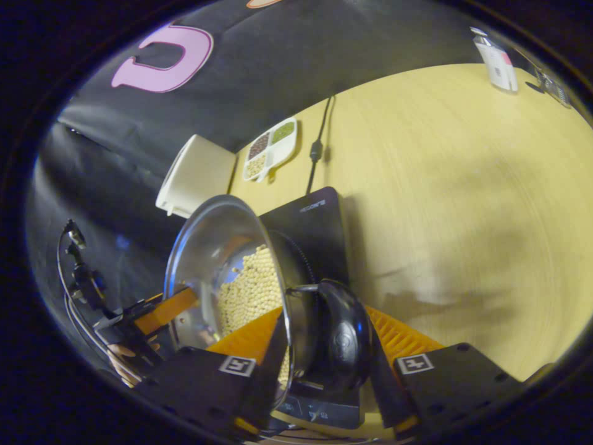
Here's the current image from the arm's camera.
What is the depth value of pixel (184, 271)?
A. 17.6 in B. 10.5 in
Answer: B. 10.5 in
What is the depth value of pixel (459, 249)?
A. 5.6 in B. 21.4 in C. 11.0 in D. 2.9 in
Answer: A. 5.6 in
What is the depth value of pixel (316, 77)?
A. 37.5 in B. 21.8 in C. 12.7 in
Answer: C. 12.7 in
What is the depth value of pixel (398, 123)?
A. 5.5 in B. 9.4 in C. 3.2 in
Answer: B. 9.4 in
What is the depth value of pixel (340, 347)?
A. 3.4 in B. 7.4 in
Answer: A. 3.4 in
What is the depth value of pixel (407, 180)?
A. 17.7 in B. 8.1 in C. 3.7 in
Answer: B. 8.1 in
